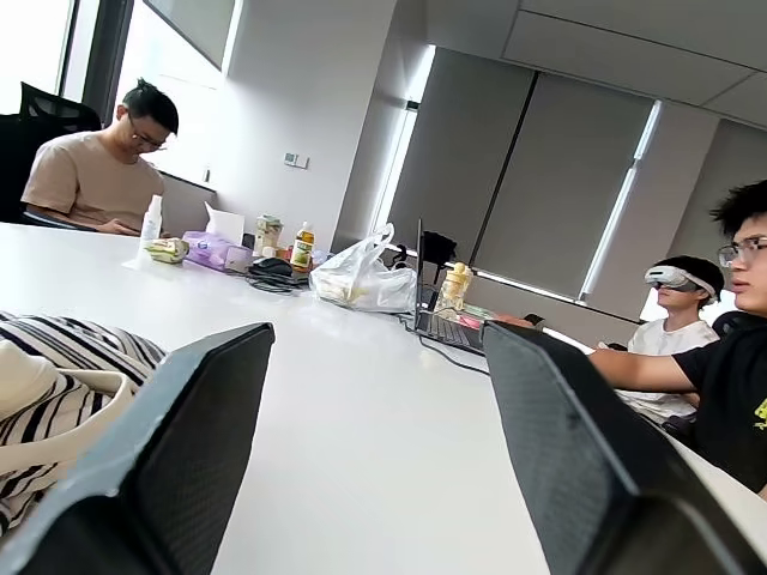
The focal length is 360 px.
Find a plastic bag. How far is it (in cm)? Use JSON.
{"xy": [352, 280], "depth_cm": 83.9}
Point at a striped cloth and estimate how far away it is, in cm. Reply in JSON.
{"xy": [73, 344], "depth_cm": 16.8}
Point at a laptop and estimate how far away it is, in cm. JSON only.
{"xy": [435, 328], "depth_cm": 85.2}
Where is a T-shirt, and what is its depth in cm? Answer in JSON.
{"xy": [78, 180], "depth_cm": 120.4}
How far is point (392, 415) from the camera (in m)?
0.35
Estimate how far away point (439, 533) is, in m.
0.21
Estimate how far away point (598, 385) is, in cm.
6.4
